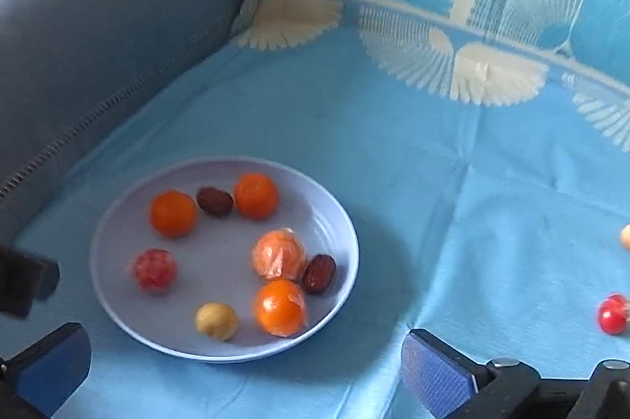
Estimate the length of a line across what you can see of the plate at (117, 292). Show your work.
True span ≈ 20.0 cm
Opposite edges: (90, 259), (359, 259)
Span in pixels = 359 − 90 = 269 px
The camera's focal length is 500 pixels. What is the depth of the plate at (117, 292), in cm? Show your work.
Depth = focal length × true span / span in pixels = 500 × 20.0 / 269 = 37.2 cm
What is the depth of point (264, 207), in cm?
41.2
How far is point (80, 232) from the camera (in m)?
0.410
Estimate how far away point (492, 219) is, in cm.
41.6
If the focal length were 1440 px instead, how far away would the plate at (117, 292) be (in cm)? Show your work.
Depth = focal length × true span / span in pixels = 1440 × 20.0 / 269 = 107.1 cm
